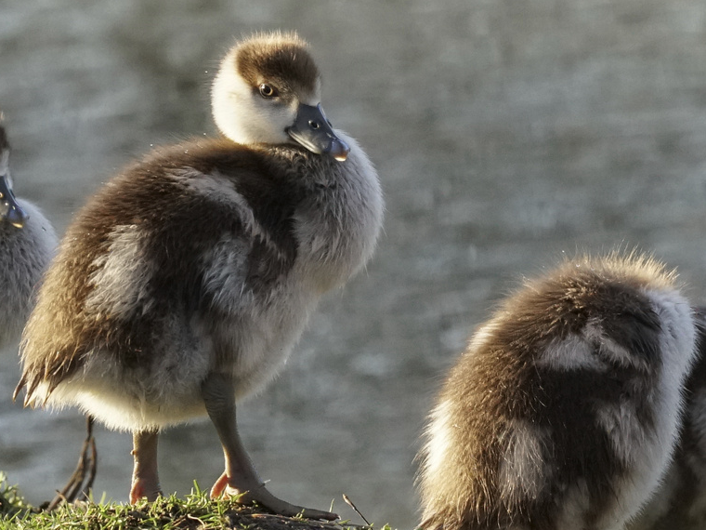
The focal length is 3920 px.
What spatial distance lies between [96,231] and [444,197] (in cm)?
1954

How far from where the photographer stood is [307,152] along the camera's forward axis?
52.0ft

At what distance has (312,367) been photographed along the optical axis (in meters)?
28.3

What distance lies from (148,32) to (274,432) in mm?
19590

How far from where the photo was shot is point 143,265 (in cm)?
1456

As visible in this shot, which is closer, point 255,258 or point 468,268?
point 255,258

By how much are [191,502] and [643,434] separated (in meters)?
2.59

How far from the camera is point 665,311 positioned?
16.4 meters

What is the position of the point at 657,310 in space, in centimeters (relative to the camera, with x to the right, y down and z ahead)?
(127, 19, 1637)

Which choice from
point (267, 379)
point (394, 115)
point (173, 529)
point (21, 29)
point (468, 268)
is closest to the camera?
point (173, 529)

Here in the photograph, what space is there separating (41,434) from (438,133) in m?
11.7

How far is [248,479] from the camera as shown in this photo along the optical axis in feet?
49.1

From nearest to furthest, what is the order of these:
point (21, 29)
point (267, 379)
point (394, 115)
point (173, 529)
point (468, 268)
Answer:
1. point (173, 529)
2. point (267, 379)
3. point (468, 268)
4. point (394, 115)
5. point (21, 29)

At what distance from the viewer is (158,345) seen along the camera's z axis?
14.6 m

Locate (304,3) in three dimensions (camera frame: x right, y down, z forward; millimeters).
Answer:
(-589, -3161, 47410)

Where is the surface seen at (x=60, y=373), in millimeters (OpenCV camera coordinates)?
(-1090, 404, 14626)

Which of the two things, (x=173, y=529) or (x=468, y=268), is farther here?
(x=468, y=268)

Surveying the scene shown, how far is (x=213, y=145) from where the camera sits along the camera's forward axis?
16067mm

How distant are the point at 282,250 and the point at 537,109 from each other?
24.2 m

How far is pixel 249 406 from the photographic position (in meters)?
27.8

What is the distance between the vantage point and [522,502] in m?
15.5

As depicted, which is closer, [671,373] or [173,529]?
[173,529]

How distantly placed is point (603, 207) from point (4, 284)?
688 inches
